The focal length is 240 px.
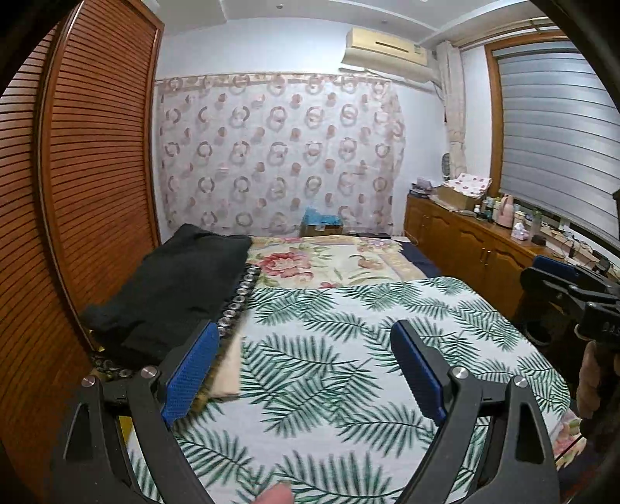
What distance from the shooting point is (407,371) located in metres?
0.090

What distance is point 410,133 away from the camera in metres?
1.859

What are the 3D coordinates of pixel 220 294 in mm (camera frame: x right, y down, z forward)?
(-104, 40, 290)

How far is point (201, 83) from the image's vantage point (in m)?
1.463

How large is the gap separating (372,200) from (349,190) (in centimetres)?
23.7

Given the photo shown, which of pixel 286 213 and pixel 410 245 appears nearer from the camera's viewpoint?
pixel 410 245

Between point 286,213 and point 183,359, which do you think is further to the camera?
point 286,213

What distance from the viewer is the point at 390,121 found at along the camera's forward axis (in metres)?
1.790

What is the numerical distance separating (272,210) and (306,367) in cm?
184.3

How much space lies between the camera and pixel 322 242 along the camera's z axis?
141.1 centimetres

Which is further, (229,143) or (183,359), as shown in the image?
(229,143)

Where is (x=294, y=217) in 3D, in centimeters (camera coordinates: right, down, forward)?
(-7.6, -39.0, 207.3)

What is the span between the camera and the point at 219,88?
1.512 m

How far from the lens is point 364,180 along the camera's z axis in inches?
78.85

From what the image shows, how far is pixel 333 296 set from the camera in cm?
45.4

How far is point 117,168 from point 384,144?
6.571 ft

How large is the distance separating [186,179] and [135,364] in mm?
1975

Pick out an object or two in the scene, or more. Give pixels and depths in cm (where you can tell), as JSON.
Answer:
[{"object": "folded black garment", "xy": [174, 287], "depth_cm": 26.5}, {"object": "low wooden cabinet", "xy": [465, 240], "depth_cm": 141.0}, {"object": "slatted wooden wardrobe", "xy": [78, 174]}, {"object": "palm-leaf sheet", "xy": [349, 368], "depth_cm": 29.9}, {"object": "floral blanket", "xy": [329, 259], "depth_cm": 117.8}]
